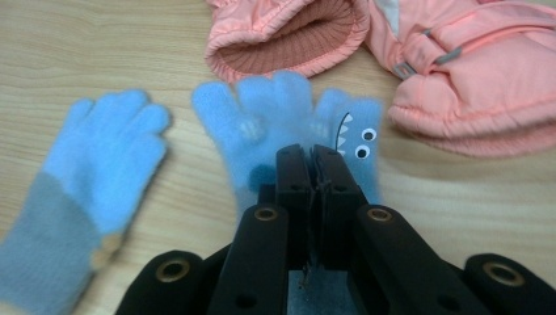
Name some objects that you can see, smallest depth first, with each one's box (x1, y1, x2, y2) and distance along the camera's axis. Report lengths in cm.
pink mitten: [366, 0, 556, 158]; 12.9 cm
pink mitten: [206, 0, 370, 83]; 15.3 cm
blue glove: [0, 91, 169, 315]; 16.2 cm

